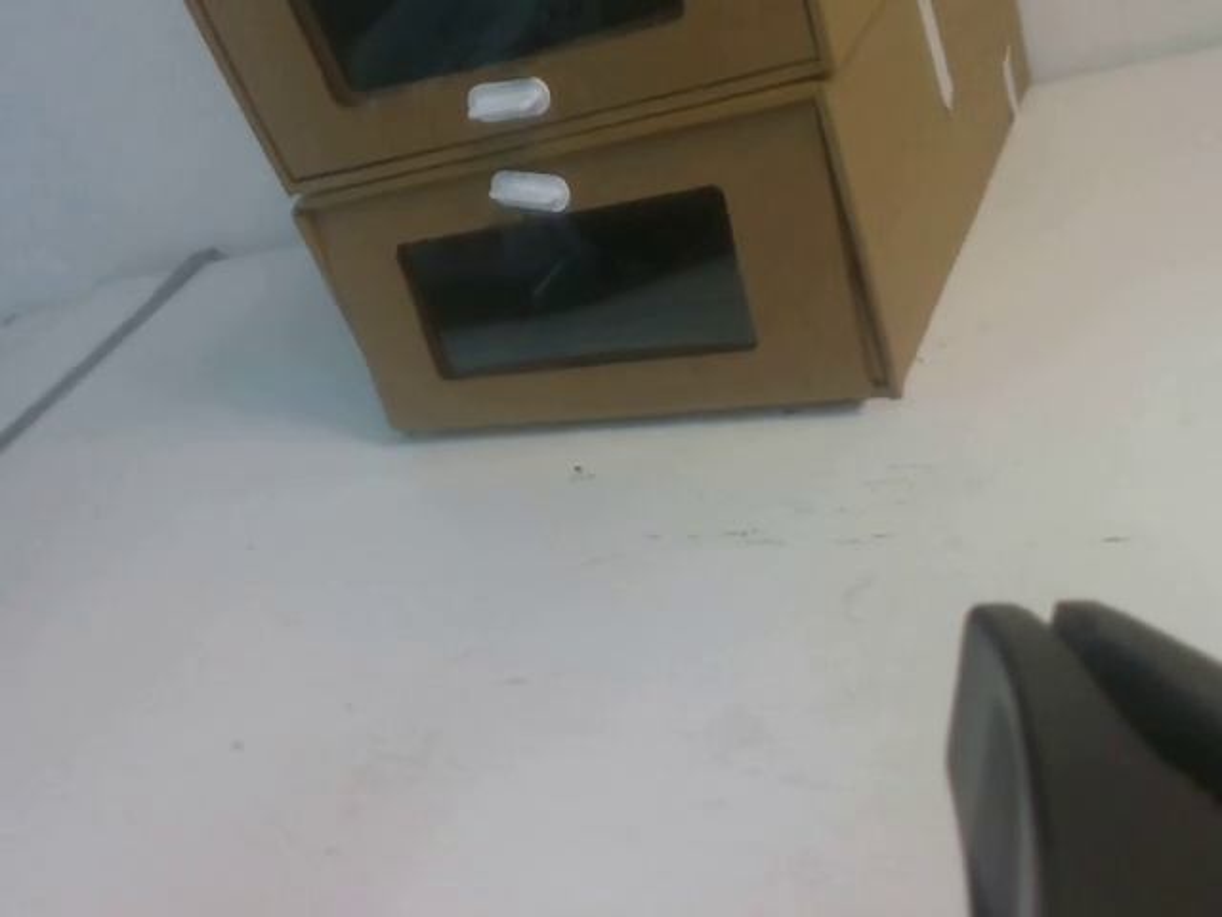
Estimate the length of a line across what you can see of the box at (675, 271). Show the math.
True size ≈ 37.0 cm
Edge pixels: (375, 374), (996, 162)
Size in pixels = √((996 - 375)² + (374 - 162)²) = 656 px
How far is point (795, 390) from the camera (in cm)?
52.2
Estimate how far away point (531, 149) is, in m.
0.505
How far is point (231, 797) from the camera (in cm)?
44.5
